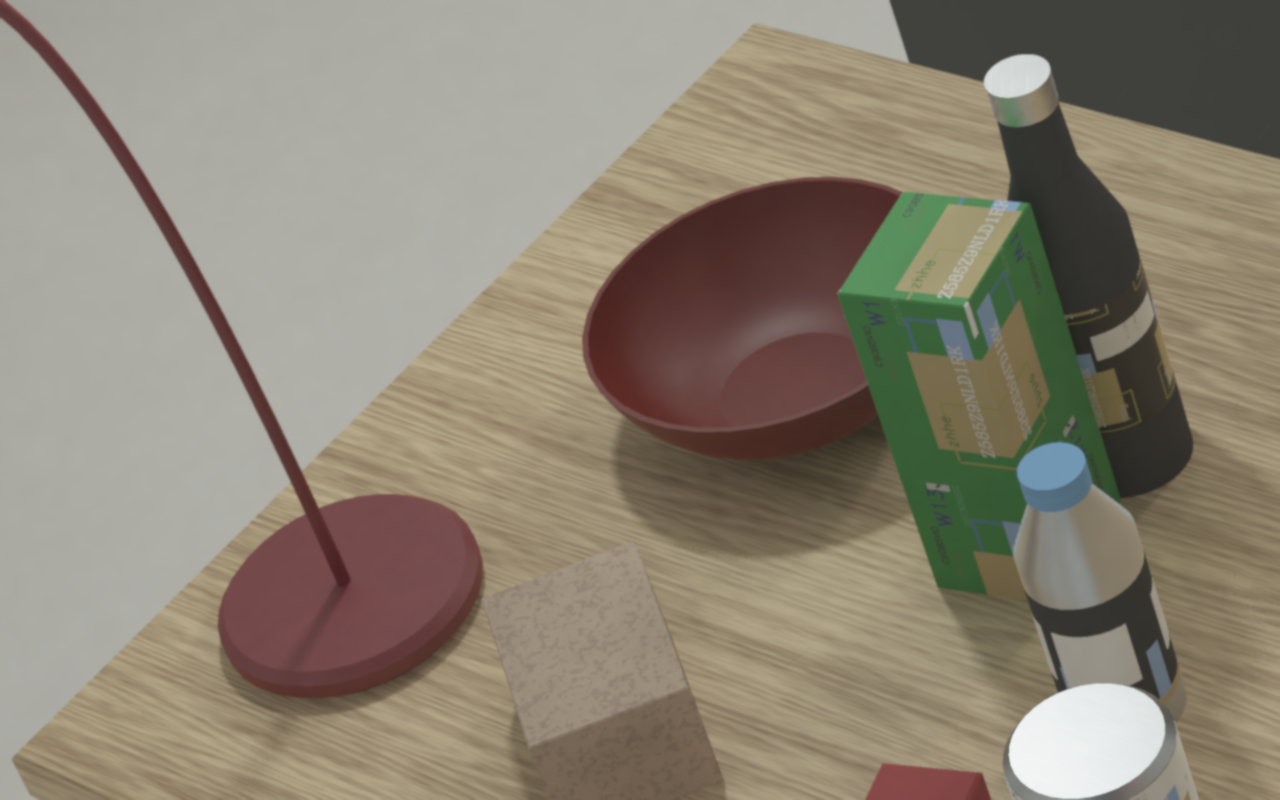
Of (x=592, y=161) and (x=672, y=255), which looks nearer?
(x=672, y=255)

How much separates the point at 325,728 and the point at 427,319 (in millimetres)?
1372

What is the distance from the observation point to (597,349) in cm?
251.0

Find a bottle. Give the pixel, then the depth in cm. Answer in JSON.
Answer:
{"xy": [1091, 582], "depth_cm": 220.7}

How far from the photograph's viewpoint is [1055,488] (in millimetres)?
2188

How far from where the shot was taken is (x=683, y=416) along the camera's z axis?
99.09 inches

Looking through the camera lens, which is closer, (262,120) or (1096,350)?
(1096,350)

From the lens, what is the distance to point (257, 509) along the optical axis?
3.677 m

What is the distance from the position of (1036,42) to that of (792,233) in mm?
308

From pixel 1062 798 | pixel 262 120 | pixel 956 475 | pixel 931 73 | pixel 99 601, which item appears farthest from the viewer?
pixel 262 120

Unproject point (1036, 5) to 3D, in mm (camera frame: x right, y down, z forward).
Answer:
(217, -216, 2790)

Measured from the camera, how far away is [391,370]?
375.6cm

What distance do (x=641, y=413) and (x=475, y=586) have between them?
4.71 inches

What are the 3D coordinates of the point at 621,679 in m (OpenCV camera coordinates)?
(-0.008, 0.126, 2.308)

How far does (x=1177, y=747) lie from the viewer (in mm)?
2113

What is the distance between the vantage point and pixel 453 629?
245.1cm

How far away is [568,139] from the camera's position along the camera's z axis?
12.831 ft

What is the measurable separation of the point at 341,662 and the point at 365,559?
72 mm
